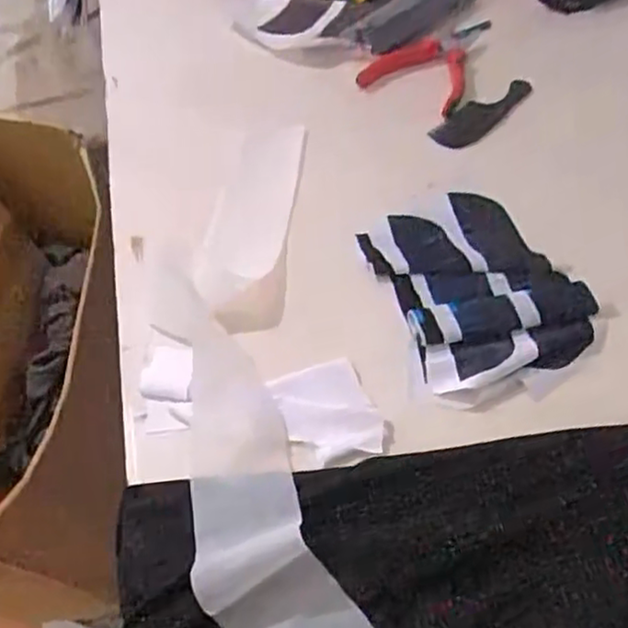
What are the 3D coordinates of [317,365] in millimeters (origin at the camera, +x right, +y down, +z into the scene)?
(3, 38, 507)

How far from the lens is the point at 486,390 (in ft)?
1.61

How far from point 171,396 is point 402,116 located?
0.41 metres

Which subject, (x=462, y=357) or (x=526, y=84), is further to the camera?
(x=526, y=84)

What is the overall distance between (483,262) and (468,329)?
72 mm

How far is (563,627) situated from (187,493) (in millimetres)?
240

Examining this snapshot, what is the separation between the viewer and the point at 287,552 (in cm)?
37.9

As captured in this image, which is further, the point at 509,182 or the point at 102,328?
the point at 102,328

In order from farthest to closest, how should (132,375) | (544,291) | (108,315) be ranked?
(108,315)
(544,291)
(132,375)

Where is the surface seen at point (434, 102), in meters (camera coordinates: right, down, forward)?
(0.127, -0.224, 0.728)

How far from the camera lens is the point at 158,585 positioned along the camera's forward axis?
403 mm

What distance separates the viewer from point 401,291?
55.3 cm

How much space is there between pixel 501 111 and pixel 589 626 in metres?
0.53

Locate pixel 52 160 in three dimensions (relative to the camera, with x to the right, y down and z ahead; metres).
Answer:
(-0.351, -0.206, 0.930)

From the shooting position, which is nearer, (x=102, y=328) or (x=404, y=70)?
(x=404, y=70)

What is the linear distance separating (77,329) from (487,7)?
25.98 inches

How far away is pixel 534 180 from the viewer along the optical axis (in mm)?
708

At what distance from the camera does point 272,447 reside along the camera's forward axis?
1.487 ft

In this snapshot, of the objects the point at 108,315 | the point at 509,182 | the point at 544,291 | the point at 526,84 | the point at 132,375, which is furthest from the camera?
the point at 108,315

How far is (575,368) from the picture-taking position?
1.667 feet

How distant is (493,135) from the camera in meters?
0.72

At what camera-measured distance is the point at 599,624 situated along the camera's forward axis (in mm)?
390

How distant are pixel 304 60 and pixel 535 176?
0.996 ft
